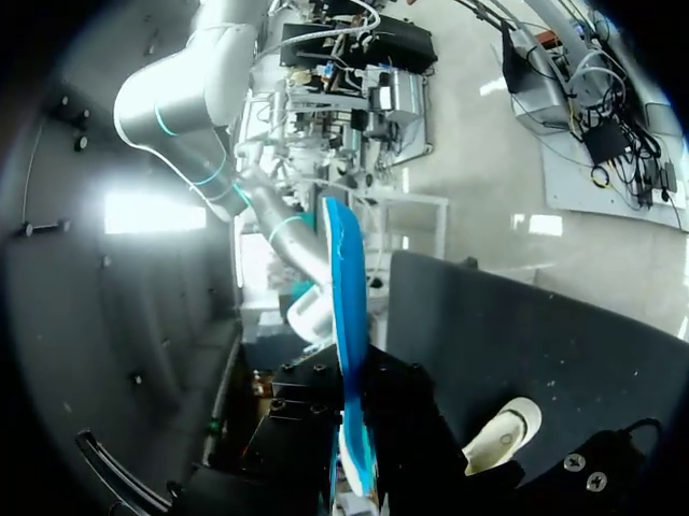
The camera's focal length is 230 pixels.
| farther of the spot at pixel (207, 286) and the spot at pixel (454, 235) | The spot at pixel (207, 286) |
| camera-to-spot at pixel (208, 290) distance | 4.2 meters |
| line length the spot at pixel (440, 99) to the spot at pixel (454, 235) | 1.1 meters |
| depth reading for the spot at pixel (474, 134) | 1.1 meters |
